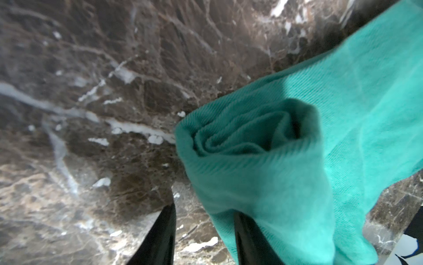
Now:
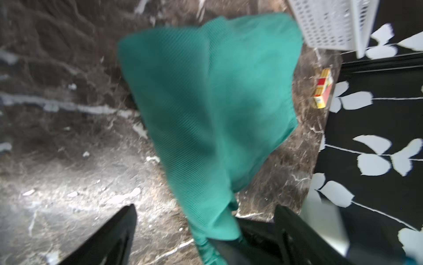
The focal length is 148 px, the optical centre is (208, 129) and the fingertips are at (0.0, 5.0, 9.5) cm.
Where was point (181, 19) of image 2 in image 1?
[320, 25]
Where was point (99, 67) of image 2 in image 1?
[214, 90]
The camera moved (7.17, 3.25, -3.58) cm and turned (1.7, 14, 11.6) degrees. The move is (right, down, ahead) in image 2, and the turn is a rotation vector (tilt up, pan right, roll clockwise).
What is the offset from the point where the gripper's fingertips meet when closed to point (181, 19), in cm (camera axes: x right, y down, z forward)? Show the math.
Same point in image 1: (320, 25)
Lens distortion: small
Without the rotation = (320, 25) rotated by (-1.7, -14, -11.6) degrees = (251, 29)
Parallax in x = 251 − 181 = 70 px
Pixels from centre = 251 − 208 = 43 px
Depth = (focal length × move right − pixels from centre × move ahead) ÷ parallax = (148 × 7.17 − 43 × (-3.58)) ÷ 70 = (1061.16 − (-153.94)) ÷ 70 = 1215.1 ÷ 70 = 17.4 cm
Right of the camera ≈ -3.2 cm
Down from the camera ≈ -12.1 cm
From the fingertips = (right, down, depth) − fingertips = (-3.2, -12.1, 17.4) − (0.0, 5.0, 9.5) = (-3.2, -17.1, 7.9) cm
Between the fingers? no
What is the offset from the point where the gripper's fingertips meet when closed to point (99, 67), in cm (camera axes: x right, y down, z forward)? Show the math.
Same point in image 1: (214, 90)
Lens distortion: small
Without the rotation = (214, 90) rotated by (-1.7, -14, -11.6) degrees = (170, 97)
Parallax in x = 170 − 99 = 71 px
Pixels from centre = 170 − 208 = -38 px
Depth = (focal length × move right − pixels from centre × move ahead) ÷ parallax = (148 × 7.17 − (-38) × (-3.58)) ÷ 71 = (1061.16 − 136.04) ÷ 71 = 925.12 ÷ 71 = 13.0 cm
Right of the camera ≈ -9.6 cm
Down from the camera ≈ -5.1 cm
From the fingertips = (right, down, depth) − fingertips = (-9.6, -5.1, 13.0) − (0.0, 5.0, 9.5) = (-9.6, -10.1, 3.5) cm
Between the fingers? no
